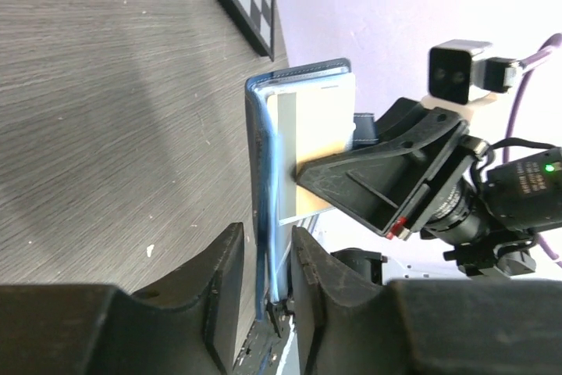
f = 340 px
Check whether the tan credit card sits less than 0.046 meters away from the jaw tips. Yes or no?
no
